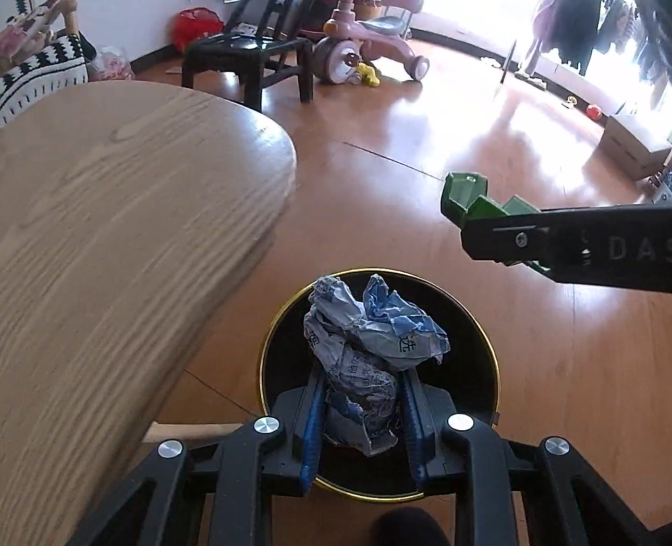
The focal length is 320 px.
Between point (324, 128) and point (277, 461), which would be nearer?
point (277, 461)

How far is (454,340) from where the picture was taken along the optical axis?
0.350 meters

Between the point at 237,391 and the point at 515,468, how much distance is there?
51.8 centimetres

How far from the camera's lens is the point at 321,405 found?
0.092m

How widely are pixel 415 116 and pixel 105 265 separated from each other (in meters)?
1.324

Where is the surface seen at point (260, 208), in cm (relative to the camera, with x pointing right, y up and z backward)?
(-3.4, 2.8, -13.8)

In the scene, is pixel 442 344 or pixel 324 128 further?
pixel 324 128

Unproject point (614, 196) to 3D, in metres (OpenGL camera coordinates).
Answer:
(1.416, 0.417, -1.144)

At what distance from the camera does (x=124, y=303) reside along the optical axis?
10.4cm

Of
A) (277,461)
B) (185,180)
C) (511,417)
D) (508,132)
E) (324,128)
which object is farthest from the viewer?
(508,132)

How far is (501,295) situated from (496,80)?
212.9 cm

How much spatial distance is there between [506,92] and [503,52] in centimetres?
94.0

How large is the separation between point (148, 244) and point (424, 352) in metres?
0.119

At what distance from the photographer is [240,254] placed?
0.123 meters

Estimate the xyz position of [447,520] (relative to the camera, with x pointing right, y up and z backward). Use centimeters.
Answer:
(17.7, -41.1, -39.0)

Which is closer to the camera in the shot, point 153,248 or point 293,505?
point 153,248

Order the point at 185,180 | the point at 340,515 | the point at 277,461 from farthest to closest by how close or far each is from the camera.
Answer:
the point at 340,515, the point at 185,180, the point at 277,461

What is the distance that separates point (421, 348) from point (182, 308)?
0.084 meters

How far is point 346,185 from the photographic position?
850 millimetres

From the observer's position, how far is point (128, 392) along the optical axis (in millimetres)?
85

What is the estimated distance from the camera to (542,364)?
0.578m

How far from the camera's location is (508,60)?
193.8cm

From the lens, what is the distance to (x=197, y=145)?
0.167 metres
